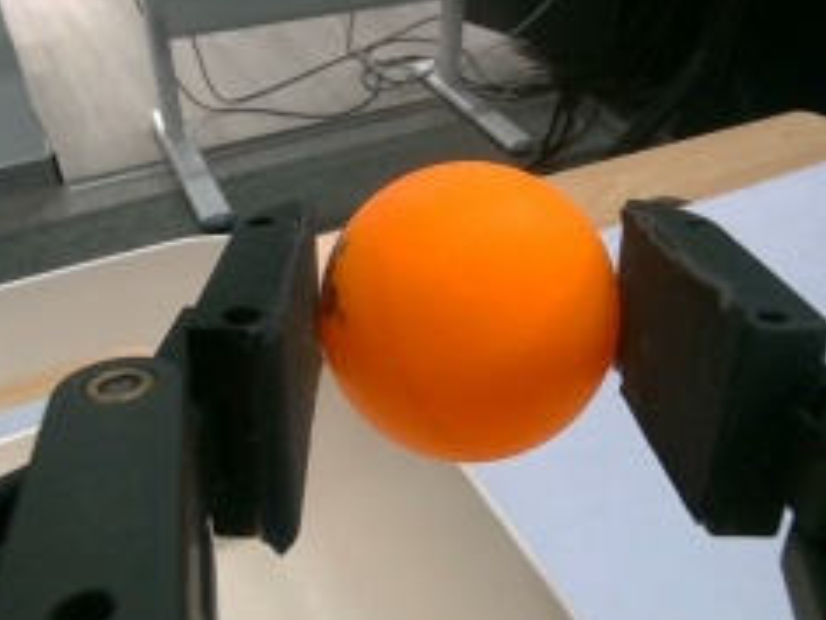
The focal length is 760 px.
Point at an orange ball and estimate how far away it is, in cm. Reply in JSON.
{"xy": [467, 320], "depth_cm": 10.5}
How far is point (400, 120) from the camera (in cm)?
206.5
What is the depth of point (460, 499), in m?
0.194
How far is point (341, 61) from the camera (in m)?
2.326
